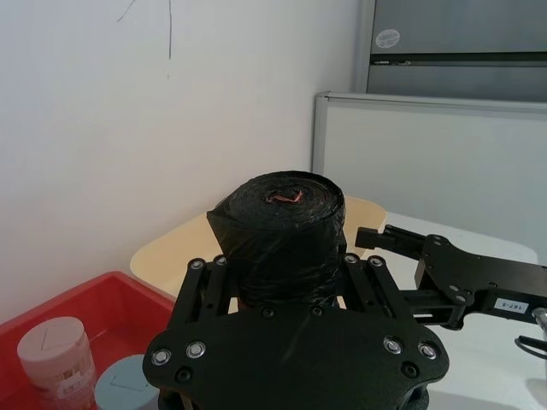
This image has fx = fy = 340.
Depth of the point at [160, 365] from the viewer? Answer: Approximately 0.102 meters.
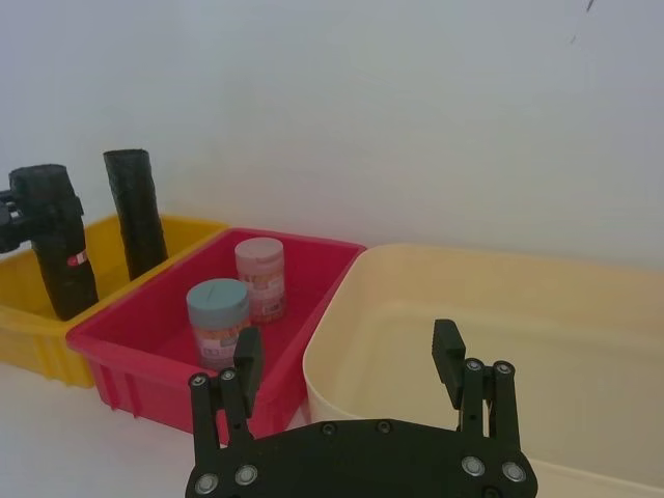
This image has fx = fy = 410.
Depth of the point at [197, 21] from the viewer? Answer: Approximately 0.471 meters.
